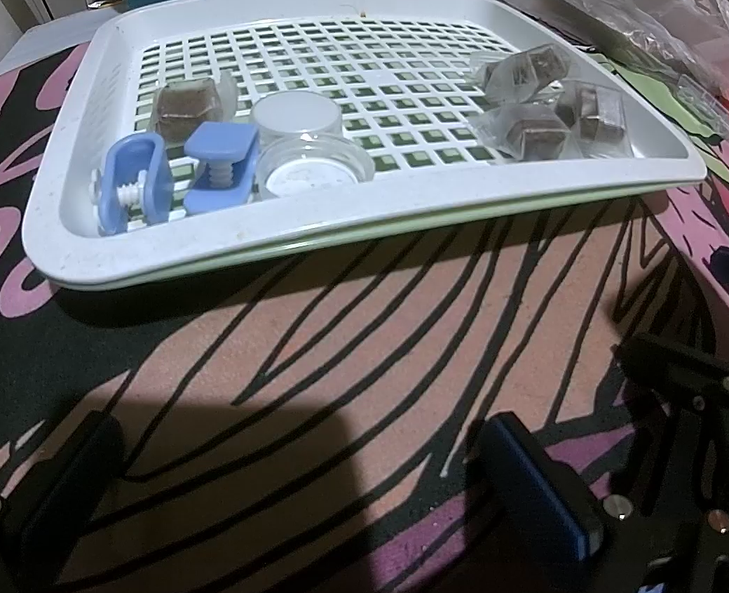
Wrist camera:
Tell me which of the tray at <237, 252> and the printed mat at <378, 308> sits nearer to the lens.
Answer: The tray, it seems.
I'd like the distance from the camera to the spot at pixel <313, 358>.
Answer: 12.8 centimeters, roughly.
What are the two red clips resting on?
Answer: The clips are blue, not red; they're in a white tray.
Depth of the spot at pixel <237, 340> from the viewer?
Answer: Roughly 12.8 centimeters from the viewpoint.
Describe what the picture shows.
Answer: A shallow tray with a grid bottom sits on a boldly patterned surface, holding clips, small round containers and brown pieces in clear wrappers, with dark gripper parts in the foreground.
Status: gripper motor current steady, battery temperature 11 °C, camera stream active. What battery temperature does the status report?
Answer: The battery temperature is 11 °C.
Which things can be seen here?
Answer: A basket-like tray, two plastic clips, a small round clear container, a white round piece, several wrapped brown pieces and a patterned cloth are in view.
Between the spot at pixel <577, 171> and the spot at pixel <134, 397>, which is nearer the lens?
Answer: The spot at pixel <134, 397> sits closer.
